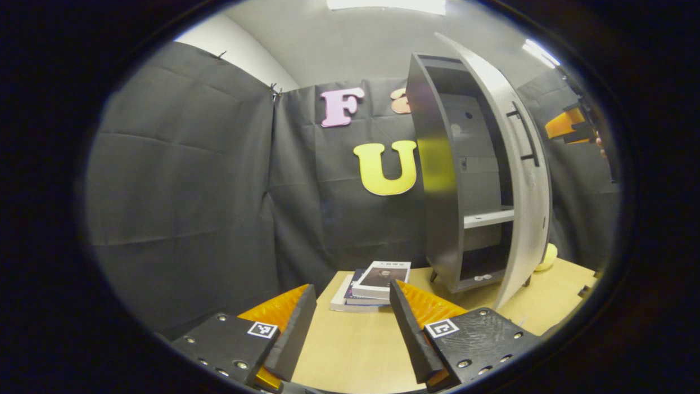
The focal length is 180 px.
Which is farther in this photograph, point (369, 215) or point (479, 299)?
point (369, 215)

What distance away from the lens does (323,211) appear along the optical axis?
100.1 cm

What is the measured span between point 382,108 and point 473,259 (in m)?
1.07

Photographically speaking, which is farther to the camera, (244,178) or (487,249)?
(244,178)

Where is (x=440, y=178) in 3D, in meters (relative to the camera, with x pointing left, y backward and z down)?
(-0.290, -0.520, -0.066)

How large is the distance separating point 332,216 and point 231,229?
0.55 m

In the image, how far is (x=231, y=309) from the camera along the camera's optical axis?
0.52 meters

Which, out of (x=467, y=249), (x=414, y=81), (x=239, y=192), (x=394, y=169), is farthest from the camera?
(x=394, y=169)

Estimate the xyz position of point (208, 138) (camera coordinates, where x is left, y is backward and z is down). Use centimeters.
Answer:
(63.9, -58.4, -29.8)

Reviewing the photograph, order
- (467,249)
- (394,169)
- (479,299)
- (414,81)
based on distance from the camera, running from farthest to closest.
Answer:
(394,169) > (467,249) > (414,81) > (479,299)

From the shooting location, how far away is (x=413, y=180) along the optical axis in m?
0.94

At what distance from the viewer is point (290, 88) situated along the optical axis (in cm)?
205.8

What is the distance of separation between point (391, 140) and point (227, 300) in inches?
50.37

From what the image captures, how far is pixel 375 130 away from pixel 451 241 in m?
0.84

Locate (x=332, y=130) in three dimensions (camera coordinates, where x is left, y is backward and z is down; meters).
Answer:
(0.108, -1.037, -0.464)

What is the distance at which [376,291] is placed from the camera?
50.3cm

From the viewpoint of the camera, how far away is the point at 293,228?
3.252ft

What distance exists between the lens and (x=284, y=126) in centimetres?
103.0

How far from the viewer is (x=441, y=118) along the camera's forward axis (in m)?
0.42

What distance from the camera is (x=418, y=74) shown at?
482mm

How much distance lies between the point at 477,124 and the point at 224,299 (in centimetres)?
153.0

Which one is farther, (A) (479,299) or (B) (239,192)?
(B) (239,192)

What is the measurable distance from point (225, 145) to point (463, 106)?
1.23m
